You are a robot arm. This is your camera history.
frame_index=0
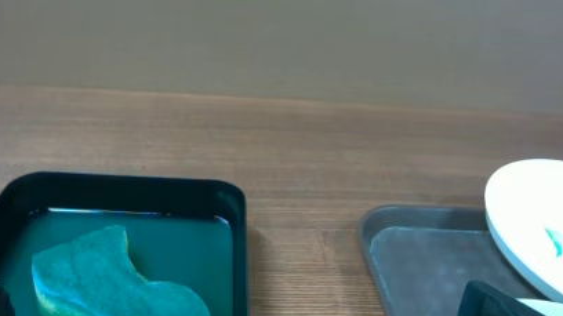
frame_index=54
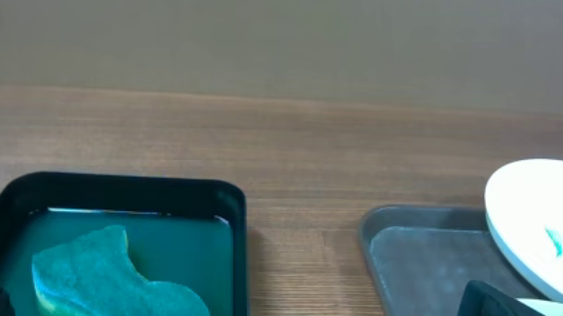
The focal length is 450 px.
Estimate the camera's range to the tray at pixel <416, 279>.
It's about 14.0 in away.
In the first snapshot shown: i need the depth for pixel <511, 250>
Roughly 13.9 in from the viewpoint.
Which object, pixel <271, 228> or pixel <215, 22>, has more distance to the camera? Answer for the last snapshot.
Pixel <215, 22> lies farther out.
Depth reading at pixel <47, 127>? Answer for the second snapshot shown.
It's about 19.5 in away.
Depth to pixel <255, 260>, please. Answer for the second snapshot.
It's 13.9 in away.
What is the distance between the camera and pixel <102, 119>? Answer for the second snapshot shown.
Depth: 20.7 in.
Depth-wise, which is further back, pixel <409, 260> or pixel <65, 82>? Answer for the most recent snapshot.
I think pixel <65, 82>.
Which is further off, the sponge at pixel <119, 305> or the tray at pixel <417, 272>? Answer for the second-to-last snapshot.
I think the tray.
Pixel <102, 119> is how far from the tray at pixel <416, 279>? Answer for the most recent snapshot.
Roughly 15.3 in.
